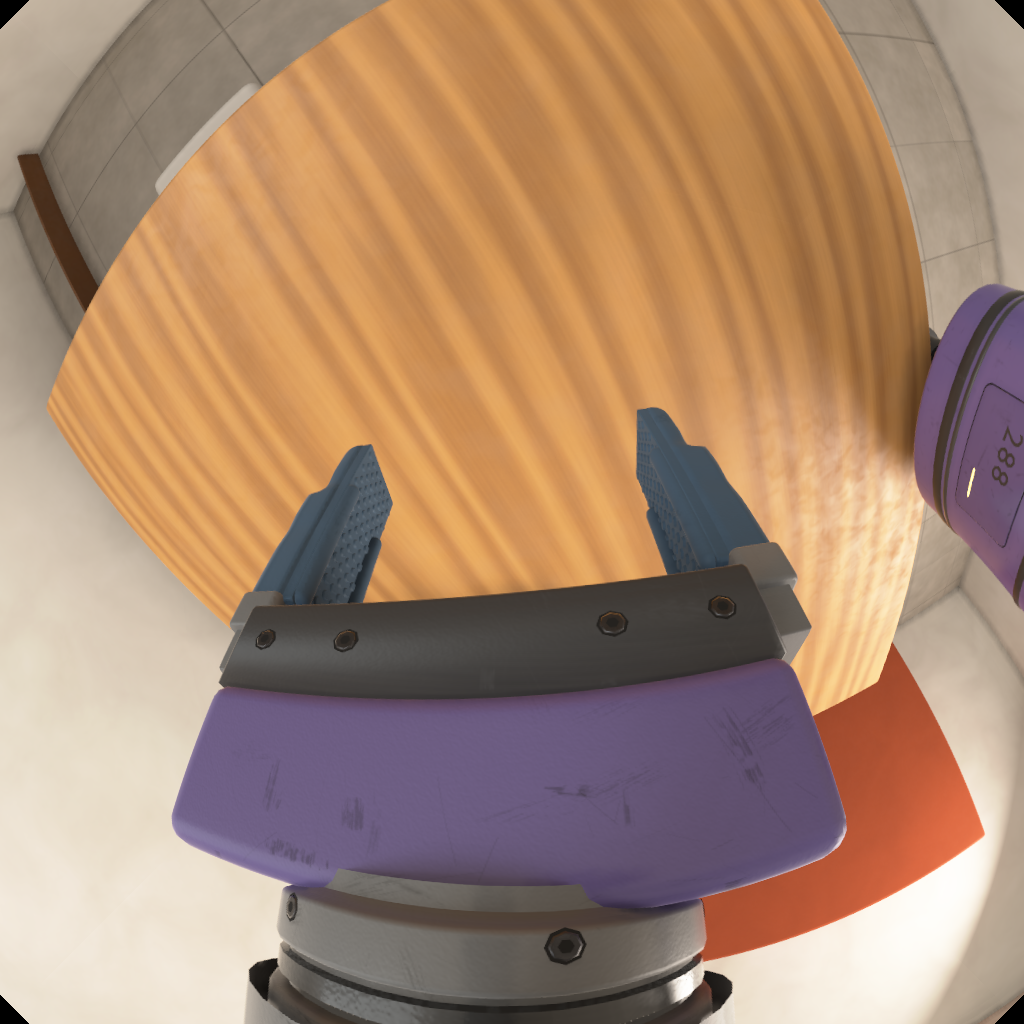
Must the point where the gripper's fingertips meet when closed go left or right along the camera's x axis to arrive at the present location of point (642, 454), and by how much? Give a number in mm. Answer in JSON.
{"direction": "right", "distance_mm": 47}

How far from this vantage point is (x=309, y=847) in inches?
1.45

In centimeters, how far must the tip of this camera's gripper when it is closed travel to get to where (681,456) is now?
6.5

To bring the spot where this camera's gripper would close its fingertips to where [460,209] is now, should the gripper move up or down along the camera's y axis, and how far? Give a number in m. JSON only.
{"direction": "up", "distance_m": 0.239}

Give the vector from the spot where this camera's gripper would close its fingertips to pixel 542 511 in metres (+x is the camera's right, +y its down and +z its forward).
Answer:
(0.036, 0.019, 0.320)

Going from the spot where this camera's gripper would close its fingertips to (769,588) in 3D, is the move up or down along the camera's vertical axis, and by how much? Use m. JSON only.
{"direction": "down", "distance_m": 0.035}

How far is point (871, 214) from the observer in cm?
25.2

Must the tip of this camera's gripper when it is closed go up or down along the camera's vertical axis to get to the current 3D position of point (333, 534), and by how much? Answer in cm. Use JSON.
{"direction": "down", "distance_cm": 2.6}

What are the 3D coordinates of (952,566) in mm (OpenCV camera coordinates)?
(2705, 335, 1576)

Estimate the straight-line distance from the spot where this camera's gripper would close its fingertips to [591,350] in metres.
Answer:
0.265

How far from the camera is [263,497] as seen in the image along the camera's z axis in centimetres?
46.5

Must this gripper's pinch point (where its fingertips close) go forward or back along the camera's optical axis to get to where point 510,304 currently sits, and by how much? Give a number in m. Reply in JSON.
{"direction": "forward", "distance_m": 0.195}

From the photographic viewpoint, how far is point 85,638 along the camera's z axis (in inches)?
31.20

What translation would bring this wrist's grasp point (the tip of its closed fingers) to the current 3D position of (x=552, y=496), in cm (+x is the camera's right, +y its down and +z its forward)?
(4.6, 0.3, 30.9)

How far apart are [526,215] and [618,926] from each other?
0.401 m

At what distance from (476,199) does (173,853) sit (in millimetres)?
1722

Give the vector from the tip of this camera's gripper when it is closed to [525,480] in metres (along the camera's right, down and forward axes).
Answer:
(0.017, -0.014, 0.298)

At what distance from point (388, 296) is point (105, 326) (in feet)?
1.318

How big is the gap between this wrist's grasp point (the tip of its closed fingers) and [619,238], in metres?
0.286

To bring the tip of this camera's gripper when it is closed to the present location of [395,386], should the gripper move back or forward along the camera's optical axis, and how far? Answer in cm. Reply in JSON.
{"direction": "forward", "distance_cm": 23.9}
